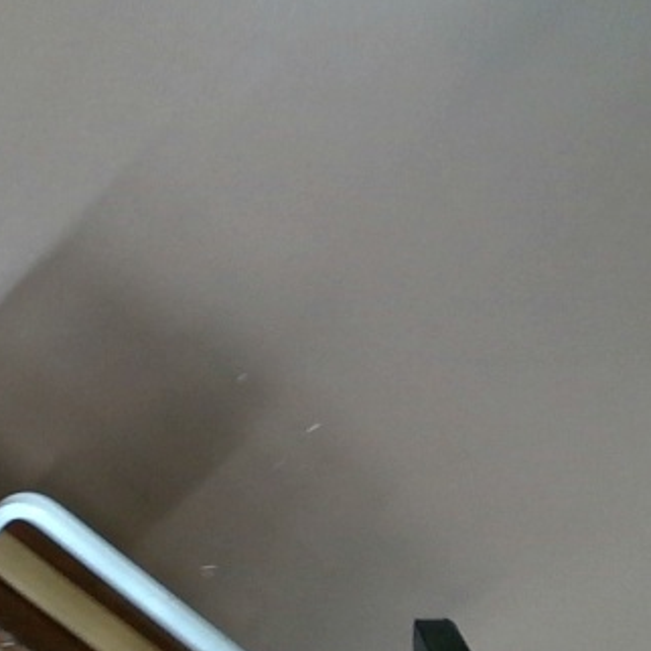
Prompt: Measuring x from the photo's centre, increasing to the right, is the handle's horizontal error positive or negative?
Response: Negative

Prompt: Would the handle be left of centre in a horizontally flipped copy of this image?
Response: No

